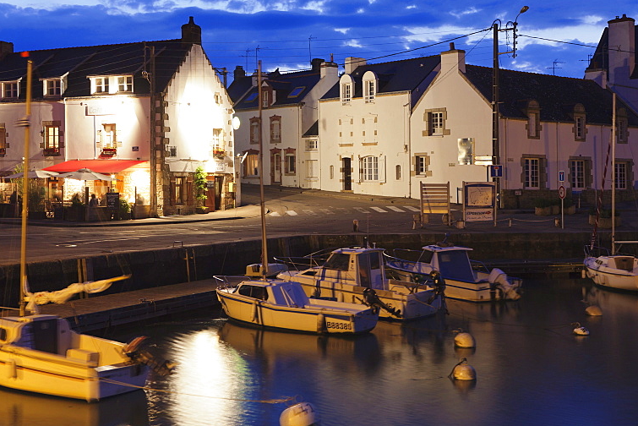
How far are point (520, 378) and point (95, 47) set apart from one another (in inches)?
1637

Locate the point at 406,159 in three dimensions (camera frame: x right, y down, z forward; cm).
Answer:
(585, -361, 5311)

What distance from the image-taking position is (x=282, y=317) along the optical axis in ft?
76.0

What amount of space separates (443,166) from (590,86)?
46.1 feet

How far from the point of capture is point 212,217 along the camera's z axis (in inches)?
1741

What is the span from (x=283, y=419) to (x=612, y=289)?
66.9 ft

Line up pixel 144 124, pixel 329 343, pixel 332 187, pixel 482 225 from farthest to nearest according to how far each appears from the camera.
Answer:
pixel 332 187
pixel 144 124
pixel 482 225
pixel 329 343

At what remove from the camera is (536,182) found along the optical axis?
1933 inches

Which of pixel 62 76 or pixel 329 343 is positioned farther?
pixel 62 76

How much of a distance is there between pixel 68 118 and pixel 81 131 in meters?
1.22

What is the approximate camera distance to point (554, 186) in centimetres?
4991

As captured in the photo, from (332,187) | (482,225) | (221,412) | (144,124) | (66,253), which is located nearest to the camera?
(221,412)

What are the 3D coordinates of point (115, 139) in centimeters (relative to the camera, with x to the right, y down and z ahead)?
(-1209, -434, 4672)

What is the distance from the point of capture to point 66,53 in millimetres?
52972

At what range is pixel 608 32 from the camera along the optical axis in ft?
193

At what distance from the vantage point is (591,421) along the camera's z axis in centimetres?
1570

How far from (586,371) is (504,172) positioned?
28726 millimetres

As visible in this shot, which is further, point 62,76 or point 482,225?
point 62,76

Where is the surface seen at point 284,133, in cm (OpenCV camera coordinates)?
(-276, -635, 6274)

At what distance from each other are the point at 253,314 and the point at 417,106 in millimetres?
31428

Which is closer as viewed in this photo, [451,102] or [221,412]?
[221,412]

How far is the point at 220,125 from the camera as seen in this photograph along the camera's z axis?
5086 cm

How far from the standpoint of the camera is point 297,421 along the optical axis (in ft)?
48.9
